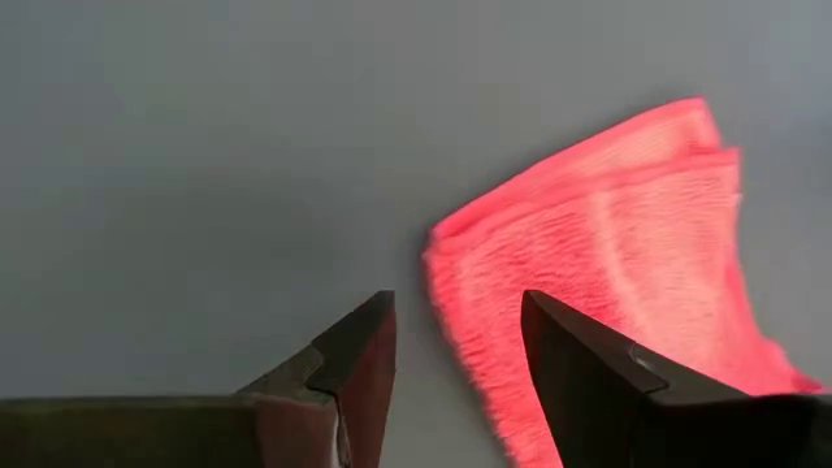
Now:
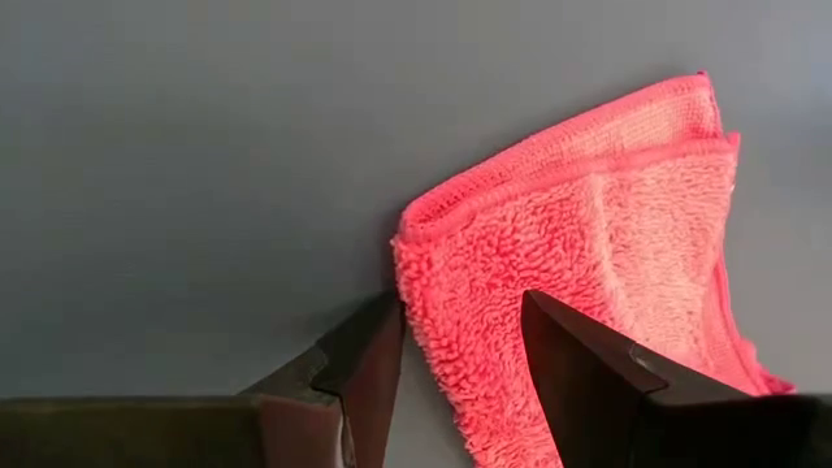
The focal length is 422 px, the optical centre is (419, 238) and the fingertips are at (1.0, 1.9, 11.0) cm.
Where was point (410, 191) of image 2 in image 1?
[433, 215]
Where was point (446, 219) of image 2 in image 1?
[468, 234]
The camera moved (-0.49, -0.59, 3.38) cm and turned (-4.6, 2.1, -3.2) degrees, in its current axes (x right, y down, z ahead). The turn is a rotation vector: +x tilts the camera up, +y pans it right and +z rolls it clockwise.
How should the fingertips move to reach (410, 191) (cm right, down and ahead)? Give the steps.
Match in image 1: (433, 215)
Lens distortion: too large to triangulate
Depth: about 10.1 cm
Right of the camera = (x - centre x) * depth / focal length = (410 - 419) * 10.1 / 422 = -0.2 cm
Down from the camera = (y - centre y) * depth / focal length = (191 - 238) * 10.1 / 422 = -1.1 cm
From the fingertips = (right, down, depth) - fingertips = (-0.2, -1.1, 10.1) - (1.0, 1.9, 11.0) = (-1.2, -3.0, -0.9) cm
Is that point where the fingertips would close? no
